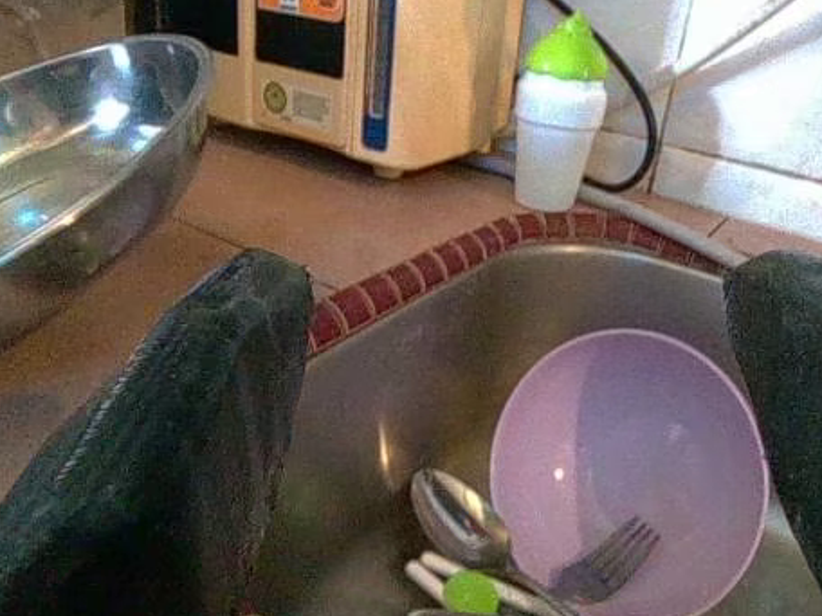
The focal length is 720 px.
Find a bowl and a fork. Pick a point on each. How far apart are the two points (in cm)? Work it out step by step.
Bowl: pixel (624, 425), depth: about 38.8 cm
Fork: pixel (599, 571), depth: about 36.8 cm
Gap across the image: about 7.2 cm
Depth gap = 38.8 - 36.8 = 2.0 cm
Total distance = sqrt(gap across the image^2 + depth gap^2) = sqrt(7.2^2 + 2.0^2) = 7.5 cm
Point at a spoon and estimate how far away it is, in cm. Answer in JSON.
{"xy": [458, 521], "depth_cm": 37.8}
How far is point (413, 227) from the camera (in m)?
0.399
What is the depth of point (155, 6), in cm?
49.2
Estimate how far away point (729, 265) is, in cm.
41.0
